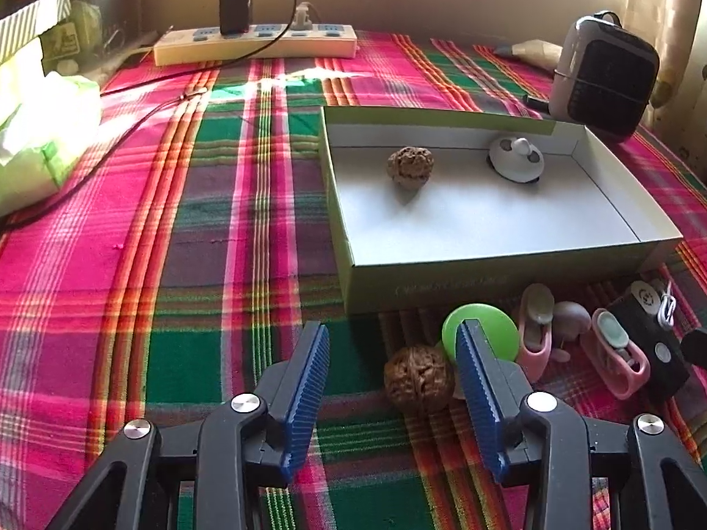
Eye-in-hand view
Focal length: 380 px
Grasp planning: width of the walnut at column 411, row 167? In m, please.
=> 0.03 m
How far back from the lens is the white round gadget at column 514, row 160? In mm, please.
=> 275 mm
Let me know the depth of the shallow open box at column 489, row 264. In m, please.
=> 0.17 m
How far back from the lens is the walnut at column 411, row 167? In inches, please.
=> 9 in
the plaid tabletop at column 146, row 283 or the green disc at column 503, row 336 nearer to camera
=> the green disc
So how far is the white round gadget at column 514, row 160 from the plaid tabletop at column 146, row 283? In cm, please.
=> 26 cm
